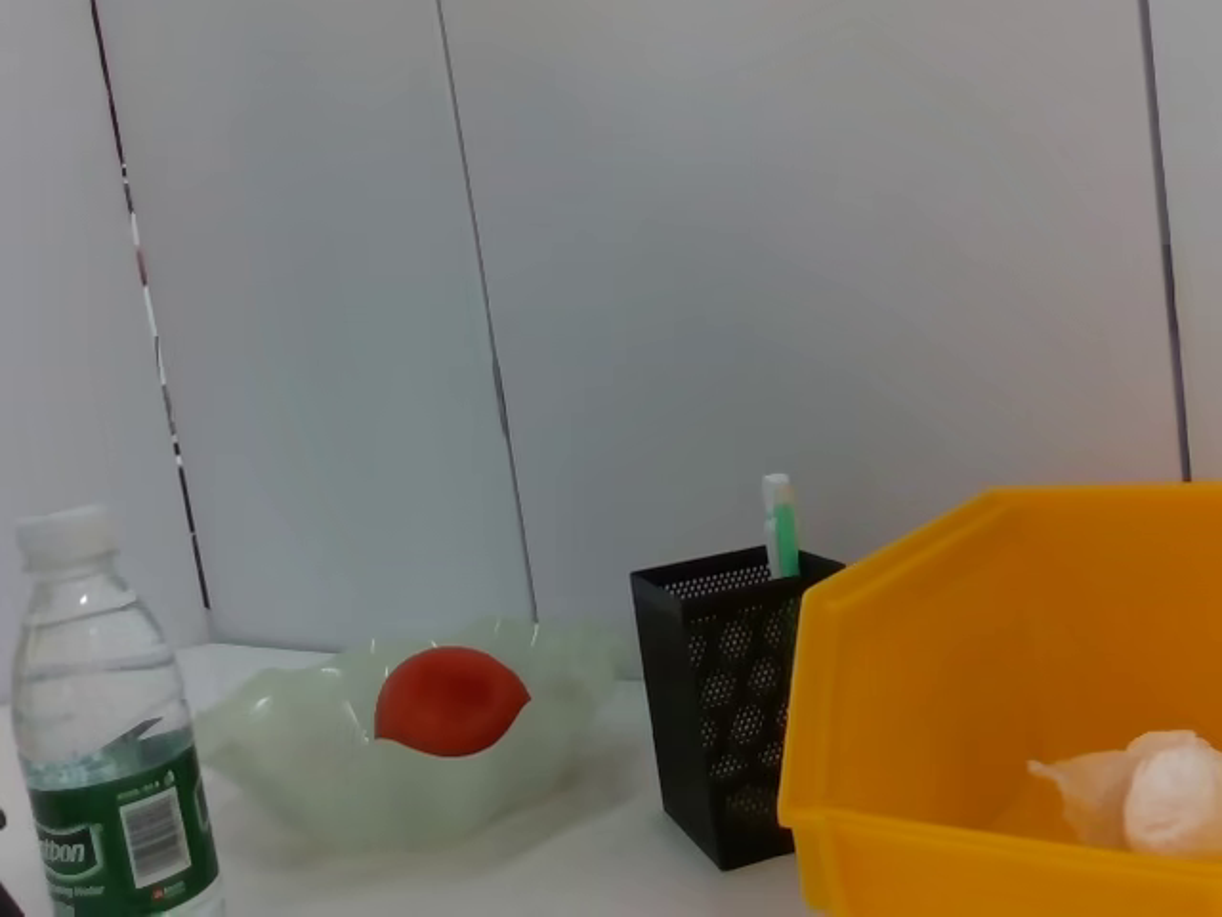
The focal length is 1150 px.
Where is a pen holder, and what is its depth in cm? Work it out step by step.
Location: (736, 728)
Edge pixels: (733, 552), (776, 856)
Size in pixels = √((776 - 733)² + (856 - 552)²) = 307 px
Real size ≈ 13.1 cm
Depth = focal length × real size / size in pixels = 1150 × 13.1 / 307 = 49.1 cm
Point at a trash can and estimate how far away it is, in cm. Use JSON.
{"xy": [955, 765], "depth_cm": 44.0}
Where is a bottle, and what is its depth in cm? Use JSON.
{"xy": [107, 765], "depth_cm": 41.6}
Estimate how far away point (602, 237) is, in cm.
67.1
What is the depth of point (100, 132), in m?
0.95
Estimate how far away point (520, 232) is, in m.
0.71
